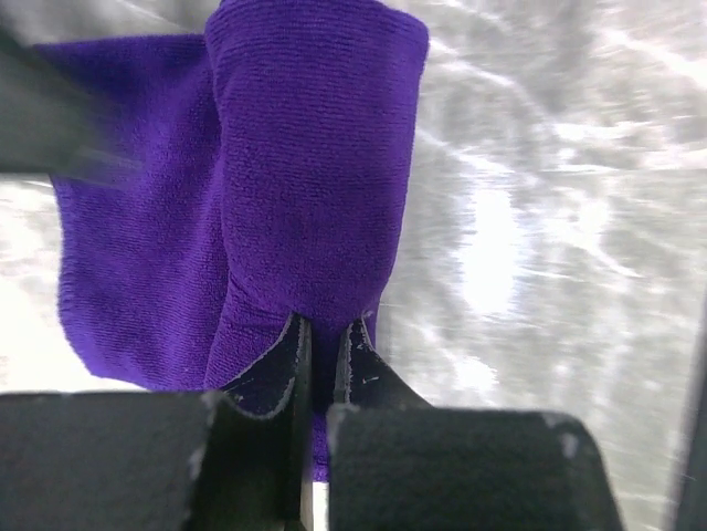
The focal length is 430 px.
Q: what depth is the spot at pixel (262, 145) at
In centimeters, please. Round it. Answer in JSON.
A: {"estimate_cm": 12}
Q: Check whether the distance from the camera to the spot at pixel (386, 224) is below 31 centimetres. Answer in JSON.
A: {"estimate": true}
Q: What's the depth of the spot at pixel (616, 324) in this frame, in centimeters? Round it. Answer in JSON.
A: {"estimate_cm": 17}
